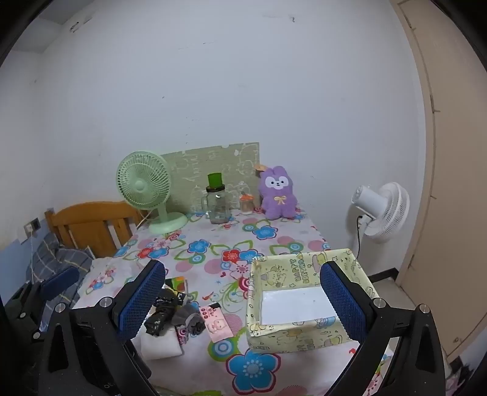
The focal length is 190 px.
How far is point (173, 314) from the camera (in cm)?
28.7
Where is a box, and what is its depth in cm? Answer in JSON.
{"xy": [296, 273], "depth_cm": 33.4}
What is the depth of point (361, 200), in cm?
65.9
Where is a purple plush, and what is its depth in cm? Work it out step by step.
Location: (279, 202)
Edges: (262, 196), (292, 190)
Size in pixels = √((292 - 262)² + (196 - 190)²) = 31 px
Real size ≈ 11.9 cm
Depth = focal length · real size / size in pixels = 190 · 11.9 / 31 = 72.9 cm
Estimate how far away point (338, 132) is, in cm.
71.6
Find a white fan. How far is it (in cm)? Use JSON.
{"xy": [386, 208], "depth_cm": 61.9}
